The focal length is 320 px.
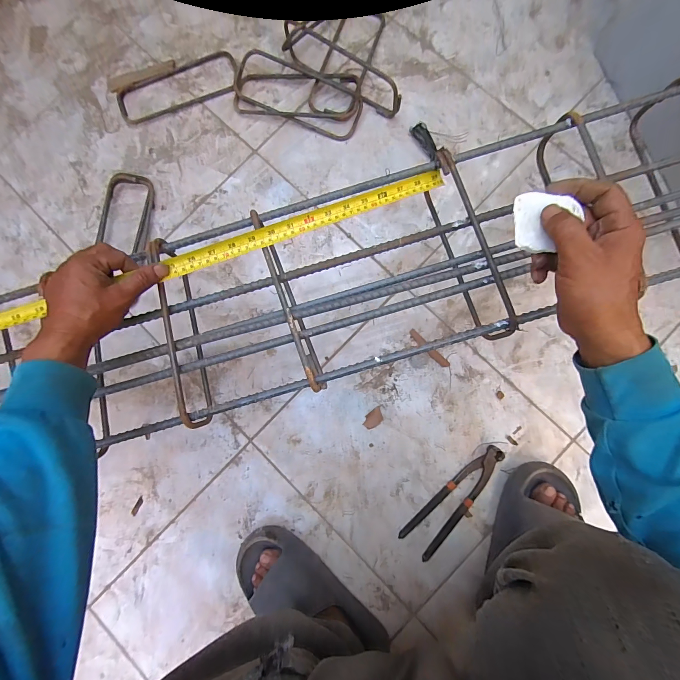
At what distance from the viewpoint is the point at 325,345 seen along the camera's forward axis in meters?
0.587

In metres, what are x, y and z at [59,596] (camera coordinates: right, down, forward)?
(-0.194, 0.177, 0.220)

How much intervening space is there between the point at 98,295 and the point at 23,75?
772mm

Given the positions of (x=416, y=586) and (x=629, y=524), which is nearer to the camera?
(x=629, y=524)

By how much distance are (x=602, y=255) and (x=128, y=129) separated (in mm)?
857

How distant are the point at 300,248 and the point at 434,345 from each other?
13.92 inches

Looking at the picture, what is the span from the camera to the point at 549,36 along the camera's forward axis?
64.2 cm

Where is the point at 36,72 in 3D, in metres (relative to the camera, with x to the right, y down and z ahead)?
(-0.656, -0.579, 0.690)

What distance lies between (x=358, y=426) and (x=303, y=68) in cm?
71.4

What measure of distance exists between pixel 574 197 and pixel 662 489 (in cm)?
25.1

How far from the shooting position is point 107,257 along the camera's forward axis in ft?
1.149

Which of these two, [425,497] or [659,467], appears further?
[425,497]

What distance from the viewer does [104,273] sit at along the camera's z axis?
340 millimetres

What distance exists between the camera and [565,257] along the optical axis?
0.854ft

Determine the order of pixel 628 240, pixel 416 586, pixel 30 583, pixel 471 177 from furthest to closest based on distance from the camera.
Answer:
1. pixel 471 177
2. pixel 416 586
3. pixel 628 240
4. pixel 30 583

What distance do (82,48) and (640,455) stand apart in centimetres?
117.5

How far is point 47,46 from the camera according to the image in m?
0.699

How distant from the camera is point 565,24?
645 millimetres

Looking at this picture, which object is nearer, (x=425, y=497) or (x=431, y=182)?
(x=431, y=182)

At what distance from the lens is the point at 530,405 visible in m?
0.561

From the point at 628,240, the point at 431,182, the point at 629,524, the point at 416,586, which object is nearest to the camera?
the point at 628,240

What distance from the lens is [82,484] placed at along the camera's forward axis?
26.3 cm

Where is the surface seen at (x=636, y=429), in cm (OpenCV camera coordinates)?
(24.2, 7.3, 26.0)
